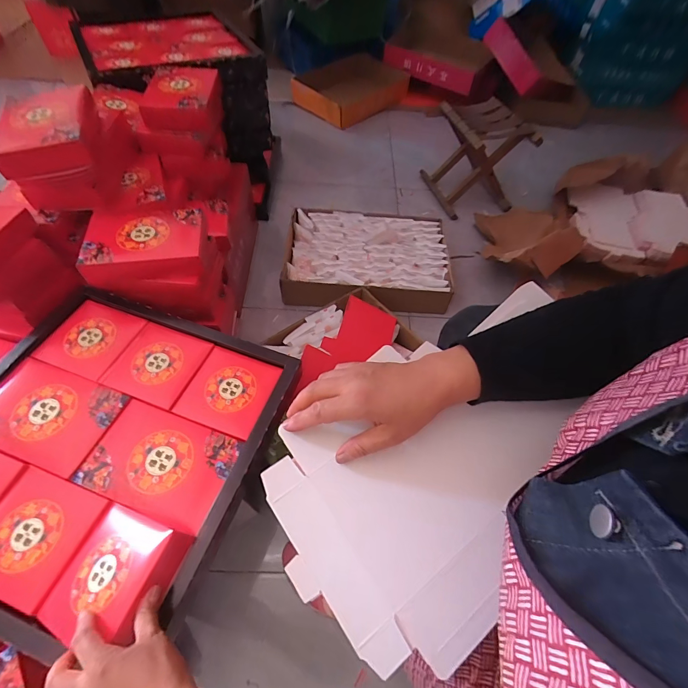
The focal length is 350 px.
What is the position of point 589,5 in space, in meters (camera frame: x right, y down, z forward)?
(1.253, -1.727, 1.783)

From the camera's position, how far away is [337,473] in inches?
13.01

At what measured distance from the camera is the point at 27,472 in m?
0.472

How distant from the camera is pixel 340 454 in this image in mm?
323

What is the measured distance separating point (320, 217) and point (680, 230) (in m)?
1.243

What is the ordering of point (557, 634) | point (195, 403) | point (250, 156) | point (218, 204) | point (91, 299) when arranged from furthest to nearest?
point (250, 156), point (218, 204), point (91, 299), point (195, 403), point (557, 634)

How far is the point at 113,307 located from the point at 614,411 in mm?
720

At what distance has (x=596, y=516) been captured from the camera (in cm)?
18.1

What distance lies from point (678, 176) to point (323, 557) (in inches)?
68.90

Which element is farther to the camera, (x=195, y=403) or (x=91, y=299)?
(x=91, y=299)

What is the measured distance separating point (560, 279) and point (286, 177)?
1.049 m

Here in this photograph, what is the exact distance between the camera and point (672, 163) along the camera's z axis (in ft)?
4.125

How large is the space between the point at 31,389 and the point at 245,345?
1.051ft

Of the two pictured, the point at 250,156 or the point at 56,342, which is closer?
the point at 56,342

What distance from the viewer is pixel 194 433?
1.686 ft

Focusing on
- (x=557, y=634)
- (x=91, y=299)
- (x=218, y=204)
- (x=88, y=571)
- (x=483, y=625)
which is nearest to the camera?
(x=557, y=634)

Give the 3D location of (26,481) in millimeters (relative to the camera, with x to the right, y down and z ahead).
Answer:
(-424, 183, 467)

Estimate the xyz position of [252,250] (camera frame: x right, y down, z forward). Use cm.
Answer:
(-29.0, -29.8, 111.0)

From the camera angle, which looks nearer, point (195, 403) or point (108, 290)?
point (195, 403)

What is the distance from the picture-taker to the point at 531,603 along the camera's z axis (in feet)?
0.594

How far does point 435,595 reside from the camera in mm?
293

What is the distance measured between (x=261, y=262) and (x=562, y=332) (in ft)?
3.235

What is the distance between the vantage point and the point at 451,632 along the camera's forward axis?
27.9 cm
